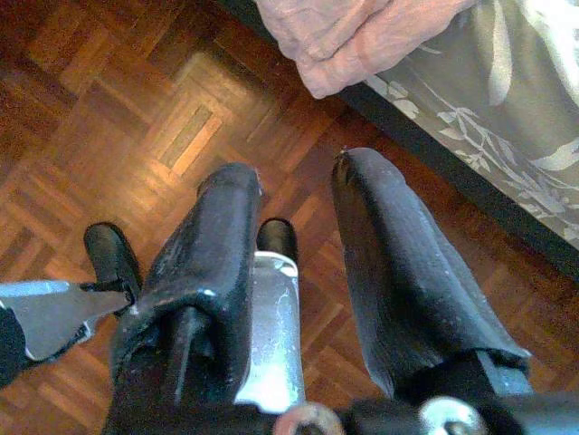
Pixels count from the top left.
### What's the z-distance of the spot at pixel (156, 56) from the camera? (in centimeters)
63.6

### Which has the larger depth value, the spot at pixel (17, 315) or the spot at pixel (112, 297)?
spot at pixel (112, 297)

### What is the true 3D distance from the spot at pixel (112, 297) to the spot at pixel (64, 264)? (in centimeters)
23.1

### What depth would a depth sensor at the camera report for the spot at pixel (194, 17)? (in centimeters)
63.0

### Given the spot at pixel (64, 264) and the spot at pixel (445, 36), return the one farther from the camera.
spot at pixel (64, 264)

